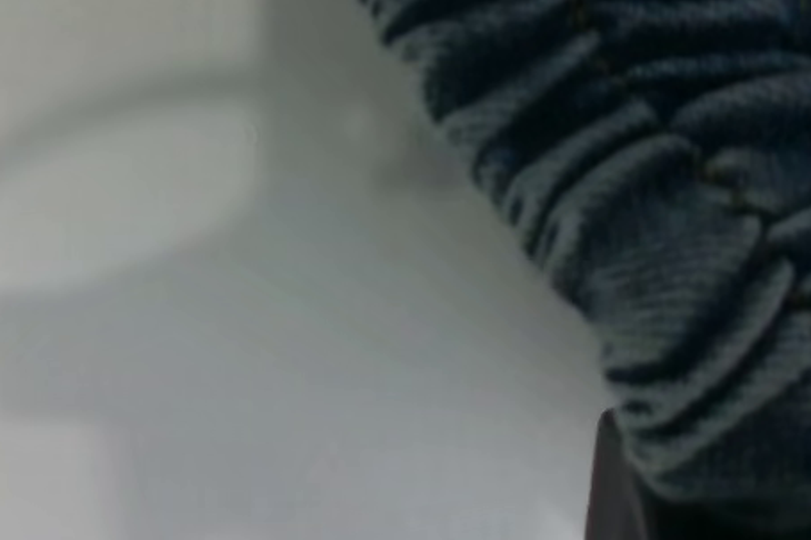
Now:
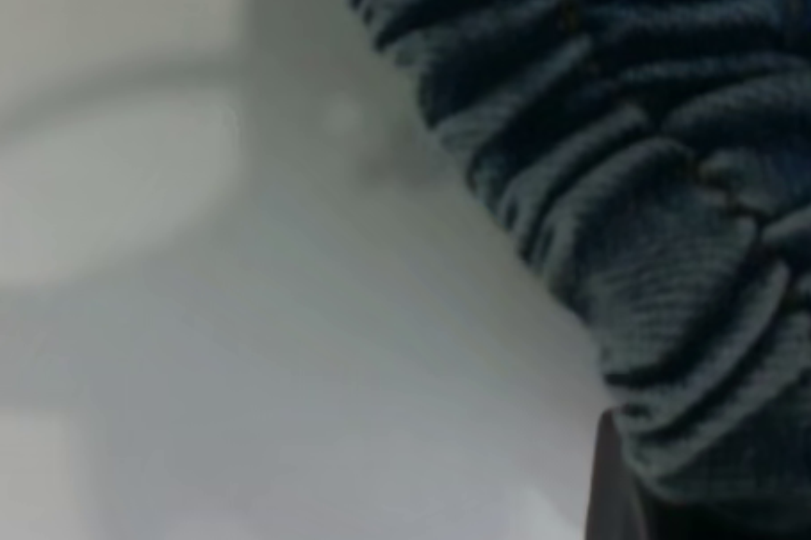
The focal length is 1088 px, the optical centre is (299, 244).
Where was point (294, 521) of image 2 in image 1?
[305, 509]
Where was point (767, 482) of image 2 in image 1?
on the gripper
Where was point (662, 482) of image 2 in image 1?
on the gripper
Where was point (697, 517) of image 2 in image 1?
on the gripper
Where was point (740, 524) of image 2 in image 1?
on the gripper
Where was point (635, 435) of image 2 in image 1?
on the gripper
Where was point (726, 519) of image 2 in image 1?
on the gripper
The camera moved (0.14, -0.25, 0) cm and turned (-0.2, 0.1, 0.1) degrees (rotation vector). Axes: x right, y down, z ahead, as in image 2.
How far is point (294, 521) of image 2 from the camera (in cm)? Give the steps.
Same point in image 1: (305, 509)
Lens distortion: small
With the camera's turn undone = (305, 509) rotated by (0.2, -0.1, -0.1) degrees = (304, 505)
Parallax in y = 505 - 521 = -16 px
Pixels from centre = 505 - 244 = 261 px
Depth = (focal length * move down - pixels from centre * move ahead) / parallax = (1088 * (-0.25) - 261 * 0) / (-16) = (-272 - 0) / (-16) = -272 / (-16) = 17.0 cm
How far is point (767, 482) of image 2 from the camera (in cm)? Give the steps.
Same point in image 1: it moves with the camera, so can't triangulate
Estimated depth ~ 10.7 cm
